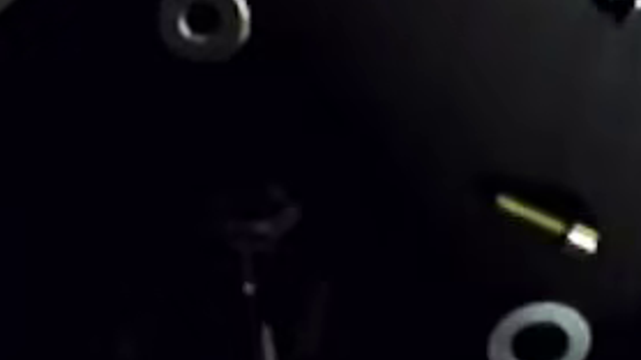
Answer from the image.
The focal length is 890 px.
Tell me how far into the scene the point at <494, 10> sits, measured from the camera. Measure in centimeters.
It's 16.0 centimeters away.
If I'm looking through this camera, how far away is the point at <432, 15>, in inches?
6.3 inches.
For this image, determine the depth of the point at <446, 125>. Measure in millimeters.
The point at <446, 125> sits about 171 millimeters away.
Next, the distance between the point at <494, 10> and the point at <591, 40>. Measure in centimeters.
I get 2.0 centimeters.
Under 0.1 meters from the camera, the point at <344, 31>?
Nope.
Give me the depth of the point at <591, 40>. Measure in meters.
About 0.161 meters from the camera.
